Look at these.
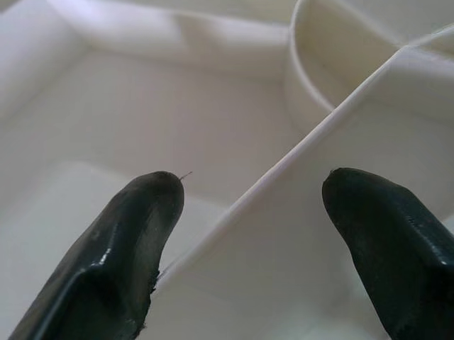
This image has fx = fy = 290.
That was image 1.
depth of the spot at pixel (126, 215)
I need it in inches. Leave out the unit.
2.7
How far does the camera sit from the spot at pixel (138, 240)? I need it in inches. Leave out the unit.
2.6
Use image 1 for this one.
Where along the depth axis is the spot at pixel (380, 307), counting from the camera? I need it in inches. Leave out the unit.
2.8
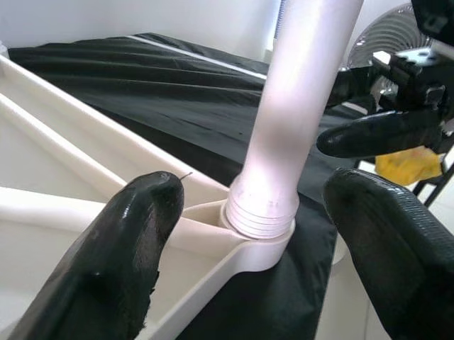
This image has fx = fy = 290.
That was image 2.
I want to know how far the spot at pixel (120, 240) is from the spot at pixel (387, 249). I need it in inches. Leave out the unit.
2.4
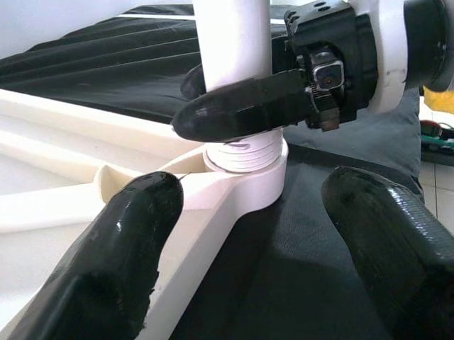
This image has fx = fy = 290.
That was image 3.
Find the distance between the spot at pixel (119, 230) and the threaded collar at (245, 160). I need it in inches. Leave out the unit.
5.1
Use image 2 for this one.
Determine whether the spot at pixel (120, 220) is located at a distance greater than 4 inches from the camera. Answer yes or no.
No
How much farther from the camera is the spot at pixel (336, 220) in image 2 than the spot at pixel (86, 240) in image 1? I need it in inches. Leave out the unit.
1.3
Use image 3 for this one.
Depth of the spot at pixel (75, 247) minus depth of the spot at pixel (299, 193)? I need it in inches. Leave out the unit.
-6.9
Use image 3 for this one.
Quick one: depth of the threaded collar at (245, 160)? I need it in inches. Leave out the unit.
7.4
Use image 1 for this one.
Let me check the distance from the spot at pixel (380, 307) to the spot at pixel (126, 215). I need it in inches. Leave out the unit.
2.6
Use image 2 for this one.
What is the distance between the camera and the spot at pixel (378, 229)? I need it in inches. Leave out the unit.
2.9
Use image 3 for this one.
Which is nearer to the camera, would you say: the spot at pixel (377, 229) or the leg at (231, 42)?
spot at pixel (377, 229)
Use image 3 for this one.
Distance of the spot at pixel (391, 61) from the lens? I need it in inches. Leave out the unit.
4.8
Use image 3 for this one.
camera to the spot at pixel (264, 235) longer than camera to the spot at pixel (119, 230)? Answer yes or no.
Yes
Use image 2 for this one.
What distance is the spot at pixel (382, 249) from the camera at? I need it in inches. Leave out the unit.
2.8
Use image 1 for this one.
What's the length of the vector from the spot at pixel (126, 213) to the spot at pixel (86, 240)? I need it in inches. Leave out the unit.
0.4
